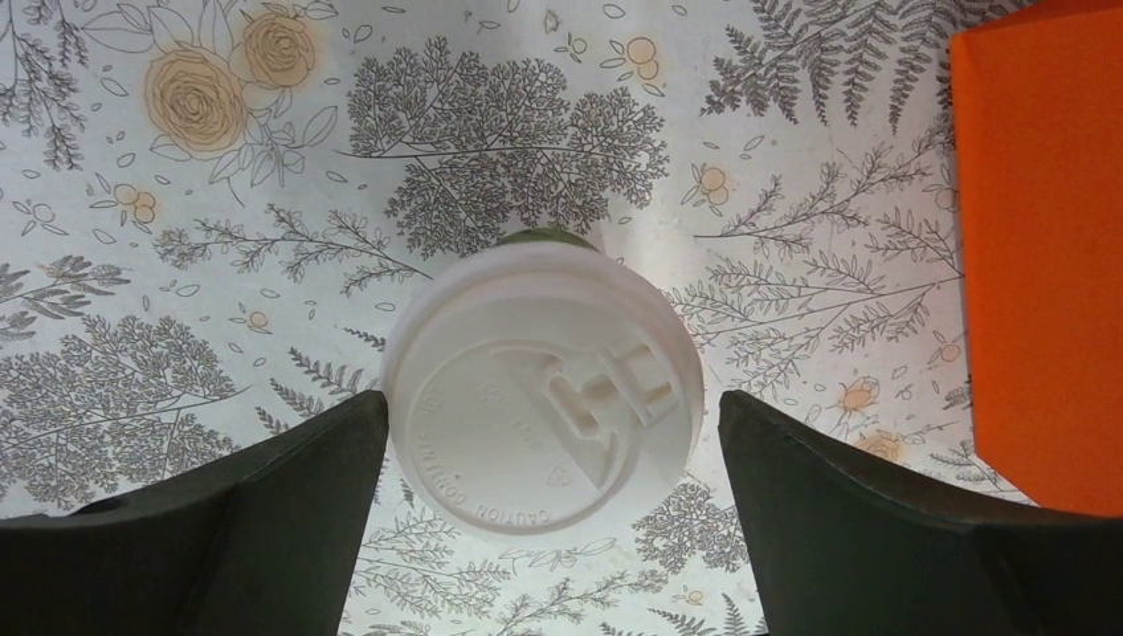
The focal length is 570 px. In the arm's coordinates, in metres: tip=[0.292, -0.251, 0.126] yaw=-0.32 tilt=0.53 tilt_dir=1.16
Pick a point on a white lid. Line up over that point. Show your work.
White lid: at (543, 365)
Spot straight below the gripper: (555, 395)
Gap right in the picture ≈ -0.003 m
Gap up in the picture ≈ 0.012 m
Picture right, in the arm's axes = (cos(yaw), sin(yaw)) = (cos(-0.32), sin(-0.32)) = (0.949, -0.315)
Picture up, in the arm's axes = (-sin(yaw), cos(yaw)) = (0.315, 0.949)
Move = gap right × picture right + gap up × picture up = -0.003 × (0.949, -0.315) + 0.012 × (0.315, 0.949) = (0.001, 0.012) m
New position = tip + move = (0.292, -0.251) + (0.001, 0.012) = (0.293, -0.239) m
Distance to move = √(0.001² + 0.012²) = 0.012 m
Lined up before the move (within 0.02 m)? 0.012 < 0.02, so yes
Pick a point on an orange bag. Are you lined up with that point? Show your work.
Orange bag: at (1038, 60)
Spot straight below the gripper: (555, 395)
Gap right in the picture ≈ 0.157 m
Gap up in the picture ≈ 0.088 m
Picture right, in the arm's axes = (cos(yaw), sin(yaw)) = (cos(-0.32), sin(-0.32)) = (0.949, -0.315)
Picture up, in the arm's axes = (-sin(yaw), cos(yaw)) = (0.315, 0.949)
Move = gap right × picture right + gap up × picture up = 0.157 × (0.949, -0.315) + 0.088 × (0.315, 0.949) = (0.177, 0.034) m
New position = tip + move = (0.292, -0.251) + (0.177, 0.034) = (0.469, -0.217) m
Distance to move = √(0.177² + 0.034²) = 0.180 m
Lined up (within 0.02 m)? 0.180 ≥ 0.02, so no
